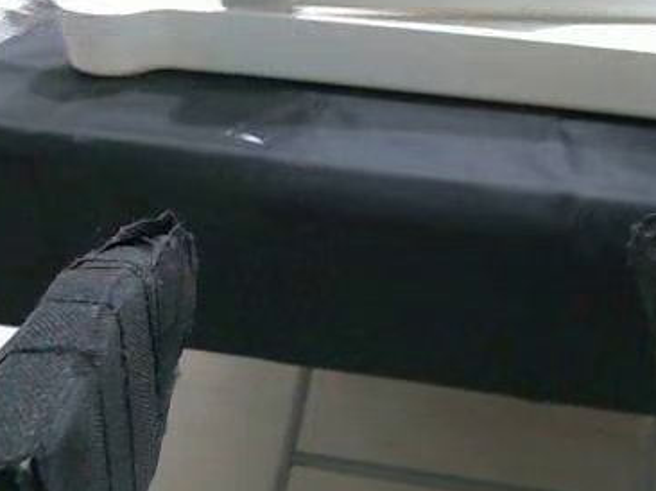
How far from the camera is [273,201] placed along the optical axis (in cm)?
31.6

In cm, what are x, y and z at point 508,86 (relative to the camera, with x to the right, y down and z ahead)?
(9.2, -8.1, 36.4)

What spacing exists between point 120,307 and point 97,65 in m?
0.34

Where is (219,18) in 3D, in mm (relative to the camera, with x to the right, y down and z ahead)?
(-58, -120, 376)

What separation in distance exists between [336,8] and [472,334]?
179 millimetres

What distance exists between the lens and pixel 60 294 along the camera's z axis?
0.08 meters

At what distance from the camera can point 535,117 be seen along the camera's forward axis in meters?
0.36

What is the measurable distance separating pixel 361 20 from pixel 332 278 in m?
0.14

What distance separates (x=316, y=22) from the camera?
0.37m

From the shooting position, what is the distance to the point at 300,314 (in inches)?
13.27

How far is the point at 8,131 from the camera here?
34.0 centimetres

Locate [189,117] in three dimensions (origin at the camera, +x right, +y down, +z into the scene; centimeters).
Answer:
(-6.7, -6.2, 34.8)

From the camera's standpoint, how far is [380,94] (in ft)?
1.23

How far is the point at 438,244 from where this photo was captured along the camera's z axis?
307 mm

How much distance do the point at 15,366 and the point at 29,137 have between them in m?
0.29

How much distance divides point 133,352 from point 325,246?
238 mm

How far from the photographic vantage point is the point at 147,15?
37.5cm

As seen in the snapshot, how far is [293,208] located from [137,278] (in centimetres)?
23.0
